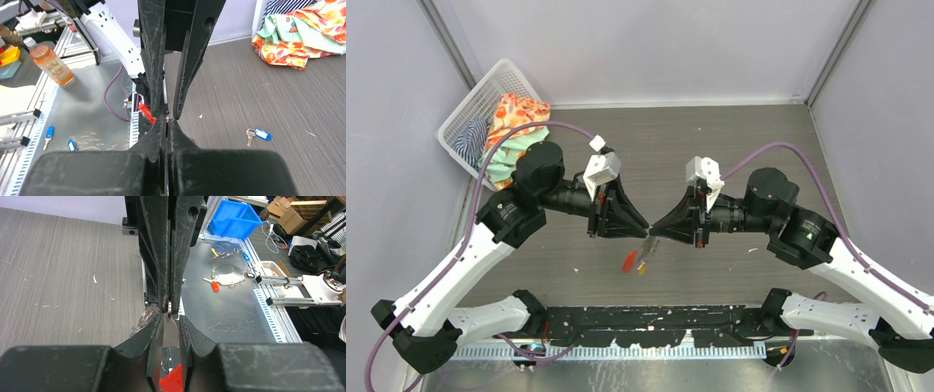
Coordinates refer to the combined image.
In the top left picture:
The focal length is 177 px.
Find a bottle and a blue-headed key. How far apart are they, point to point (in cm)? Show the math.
Bottle: at (50, 59), depth ≈ 65.0 cm
Blue-headed key: at (257, 134), depth ≈ 48.3 cm
Difference across the image ≈ 72.7 cm
Depth difference = 65.0 - 48.3 = 16.7 cm
Distance = √(difference across the image² + depth difference²) = √(72.7² + 16.7²) = 74.6 cm
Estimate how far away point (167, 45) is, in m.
0.181
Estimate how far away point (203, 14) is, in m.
0.124
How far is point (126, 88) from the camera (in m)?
0.672
